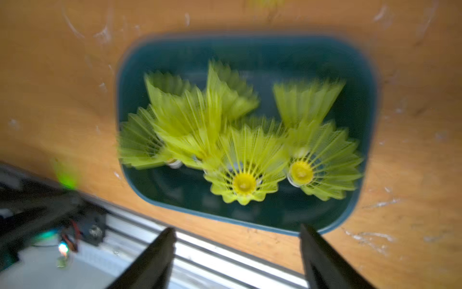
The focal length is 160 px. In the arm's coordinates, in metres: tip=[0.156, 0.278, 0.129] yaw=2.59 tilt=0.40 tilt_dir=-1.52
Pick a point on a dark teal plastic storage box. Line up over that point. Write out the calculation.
Dark teal plastic storage box: pixel (270, 58)
Spot straight below the gripper: (245, 197)
Error right in the image ≈ 0.016 m
Error up in the image ≈ 0.120 m
Image right, in the arm's axes = (cos(yaw), sin(yaw)) = (cos(2.59), sin(2.59)) = (-0.852, 0.524)
Image up, in the arm's axes = (-sin(yaw), cos(yaw)) = (-0.524, -0.852)
Move = error right × image right + error up × image up = 0.016 × (-0.852, 0.524) + 0.120 × (-0.524, -0.852) = (-0.077, -0.094) m
Target = tip + move = (0.156, 0.278) + (-0.077, -0.094) = (0.079, 0.184) m
Length of the move = √((-0.077)² + (-0.094)²) = 0.122 m
Lined up before moving (within 0.02 m)? 0.122 ≥ 0.02, so no
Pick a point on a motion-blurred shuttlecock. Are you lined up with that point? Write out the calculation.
Motion-blurred shuttlecock: pixel (249, 173)
Spot straight below the gripper: (245, 197)
Error right in the image ≈ 0.002 m
Error up in the image ≈ 0.019 m
Image right, in the arm's axes = (cos(yaw), sin(yaw)) = (cos(2.59), sin(2.59)) = (-0.852, 0.524)
Image up, in the arm's axes = (-sin(yaw), cos(yaw)) = (-0.524, -0.852)
Move = error right × image right + error up × image up = 0.002 × (-0.852, 0.524) + 0.019 × (-0.524, -0.852) = (-0.012, -0.015) m
Target = tip + move = (0.156, 0.278) + (-0.012, -0.015) = (0.144, 0.263) m
Length of the move = √((-0.012)² + (-0.015)²) = 0.019 m
Lined up (within 0.02 m)? 0.019 < 0.02, so yes
